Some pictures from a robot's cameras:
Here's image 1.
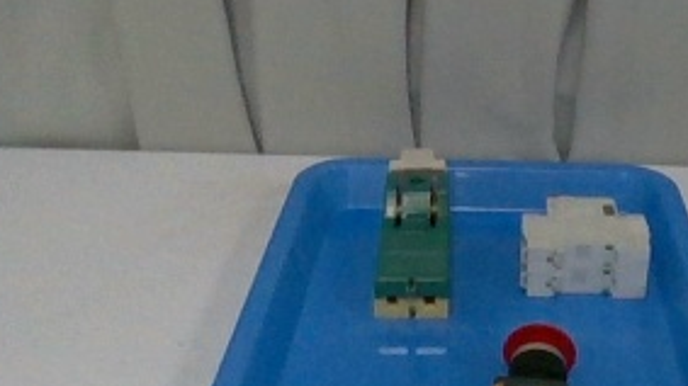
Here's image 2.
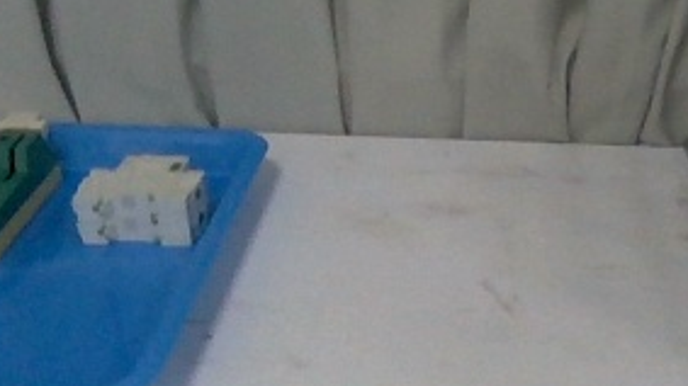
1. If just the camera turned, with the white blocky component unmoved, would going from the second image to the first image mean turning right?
no
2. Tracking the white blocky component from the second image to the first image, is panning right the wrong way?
no
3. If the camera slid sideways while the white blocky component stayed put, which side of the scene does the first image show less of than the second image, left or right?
right
